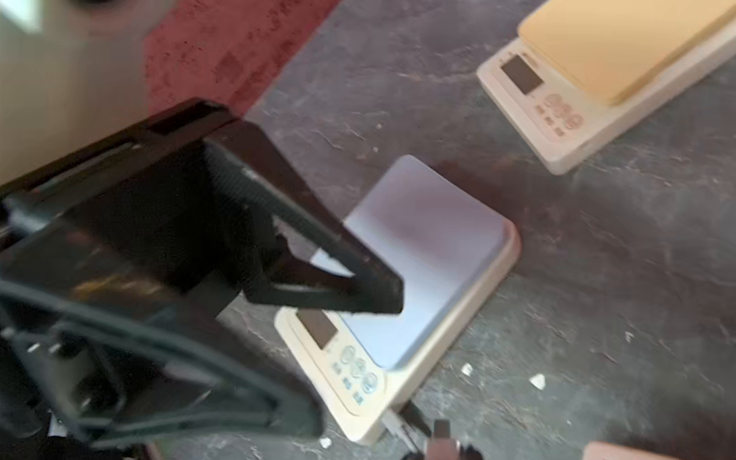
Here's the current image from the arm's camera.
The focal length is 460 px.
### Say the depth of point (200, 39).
622 millimetres

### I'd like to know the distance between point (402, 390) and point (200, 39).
514 millimetres

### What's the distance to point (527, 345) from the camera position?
286 millimetres

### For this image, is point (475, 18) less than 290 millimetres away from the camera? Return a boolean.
False

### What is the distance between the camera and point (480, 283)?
302 millimetres

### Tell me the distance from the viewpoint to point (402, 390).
304 millimetres

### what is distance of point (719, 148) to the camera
272 millimetres

